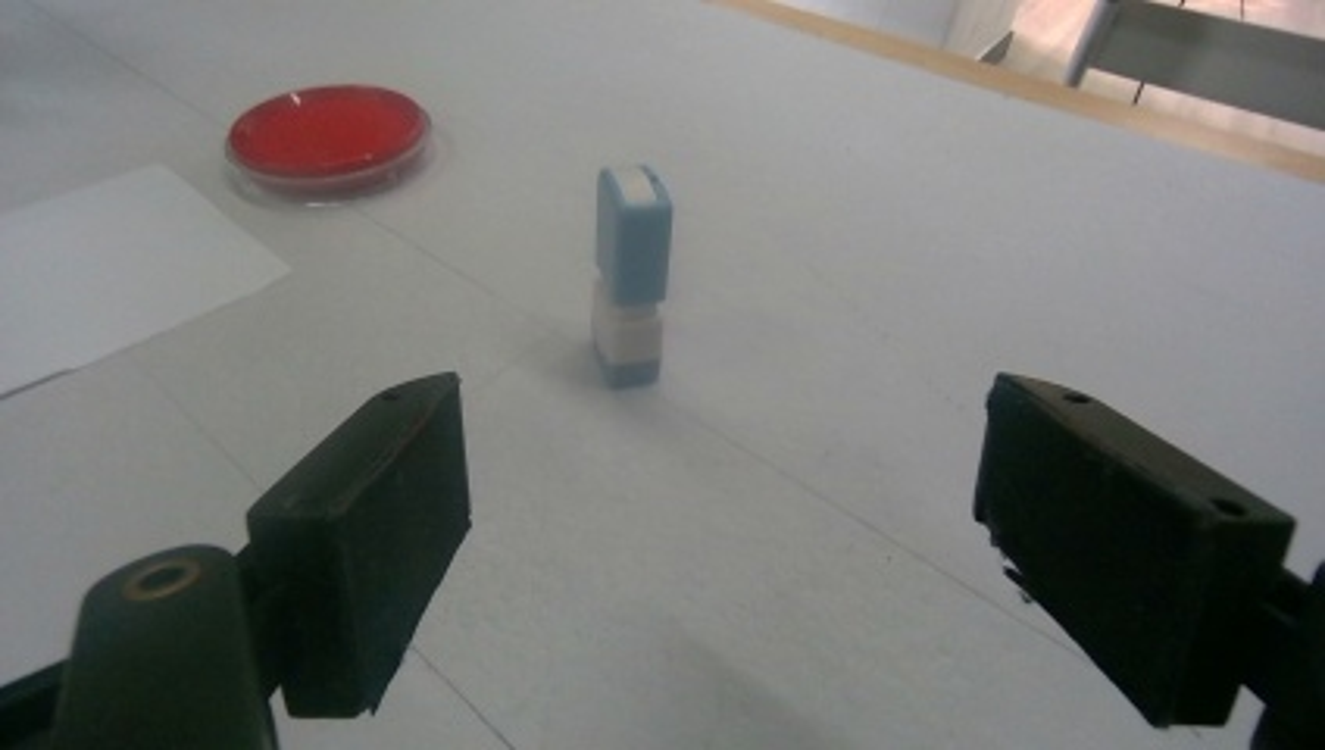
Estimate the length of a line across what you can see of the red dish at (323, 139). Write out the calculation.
Actual size ≈ 7.7 cm
Edges: (229, 137), (423, 137)
Size in pixels = 423 - 229 = 194 px
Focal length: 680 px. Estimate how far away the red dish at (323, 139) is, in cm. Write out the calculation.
Distance from the camera = focal length · actual size / size in pixels = 680 · 7.7 / 194 = 27.0 cm
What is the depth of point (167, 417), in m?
0.19
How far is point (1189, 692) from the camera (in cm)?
6.7
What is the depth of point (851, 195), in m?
0.29
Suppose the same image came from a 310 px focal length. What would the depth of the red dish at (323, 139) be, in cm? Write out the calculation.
Distance from the camera = focal length · actual size / size in pixels = 310 · 7.7 / 194 = 12.3 cm
